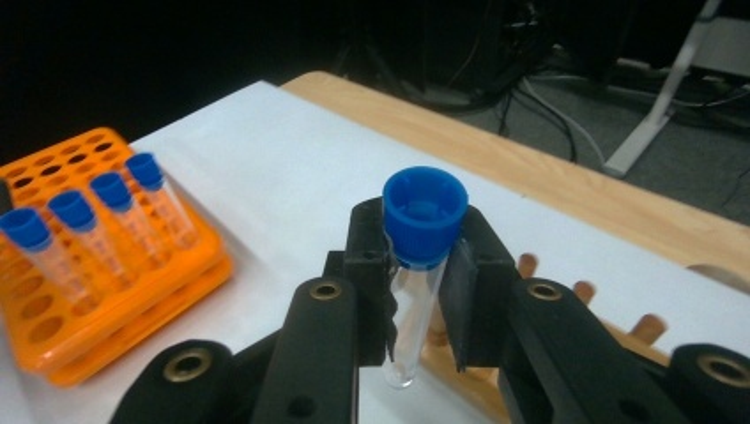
Suppose a coordinate system puts the blue cap @ <425, 198> at a lower x than the blue-capped test tube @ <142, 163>. Toward which image side, right or left, does x increase? left
Leaving out the nearer of the blue-capped test tube and the blue cap @ <425, 198> to the camera, is the blue cap @ <425, 198> the one left? no
Which direction would be a mistaken instruction for sliding from the blue cap @ <425, 198> over to the blue-capped test tube in this image, right or left? right
If this photo were printed and then turned round through a half circle, which side would the orange rack @ <66, 343> be on, right or left? right
Suppose someone stood far beyond both objects, looking straight back toward the camera. Which would be farther from them, the blue cap @ <425, 198> or the blue-capped test tube? the blue cap
Pushing it toward the image centre, which direction does the orange rack @ <66, 343> go: left or right? right
